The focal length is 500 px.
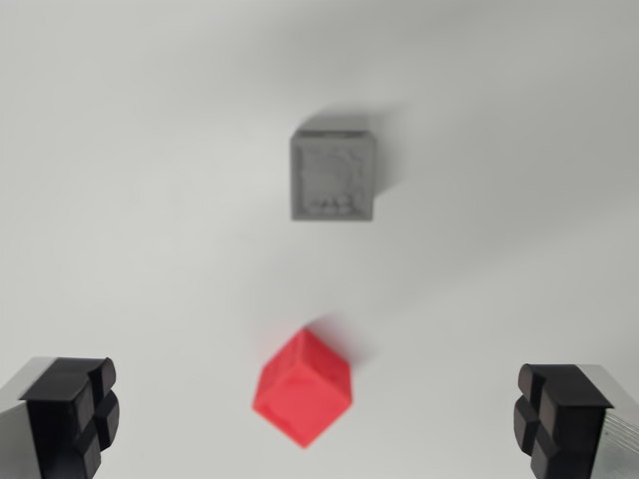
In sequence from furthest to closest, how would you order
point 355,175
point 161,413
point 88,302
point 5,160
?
point 161,413 → point 88,302 → point 5,160 → point 355,175

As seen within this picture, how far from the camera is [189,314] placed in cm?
40.8

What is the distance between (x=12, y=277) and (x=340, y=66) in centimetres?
30.2

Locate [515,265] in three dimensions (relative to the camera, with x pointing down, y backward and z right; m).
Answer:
(0.019, -0.391, 0.145)

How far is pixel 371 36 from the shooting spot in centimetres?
34.3

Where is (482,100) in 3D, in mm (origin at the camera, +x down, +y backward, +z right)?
(-98, -355, 108)

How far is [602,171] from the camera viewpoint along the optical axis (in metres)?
0.368

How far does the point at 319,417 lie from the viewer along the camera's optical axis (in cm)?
37.0

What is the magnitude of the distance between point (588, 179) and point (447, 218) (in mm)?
104

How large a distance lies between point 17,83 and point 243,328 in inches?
9.49

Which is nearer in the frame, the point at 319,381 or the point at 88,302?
the point at 319,381

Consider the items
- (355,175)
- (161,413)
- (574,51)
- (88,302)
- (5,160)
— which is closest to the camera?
(355,175)

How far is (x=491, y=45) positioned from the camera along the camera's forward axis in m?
0.344

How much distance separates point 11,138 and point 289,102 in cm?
20.3

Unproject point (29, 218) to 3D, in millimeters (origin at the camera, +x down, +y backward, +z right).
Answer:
(-18, -386, -226)

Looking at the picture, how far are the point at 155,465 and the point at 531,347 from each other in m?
0.340

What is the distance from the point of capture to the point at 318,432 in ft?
1.224

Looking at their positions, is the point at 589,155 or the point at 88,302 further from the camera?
the point at 88,302

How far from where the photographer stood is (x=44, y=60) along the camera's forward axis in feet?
1.152

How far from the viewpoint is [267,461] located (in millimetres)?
449

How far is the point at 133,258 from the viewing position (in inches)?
15.53

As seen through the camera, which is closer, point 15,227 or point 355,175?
point 355,175

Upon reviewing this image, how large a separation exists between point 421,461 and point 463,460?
0.037 meters
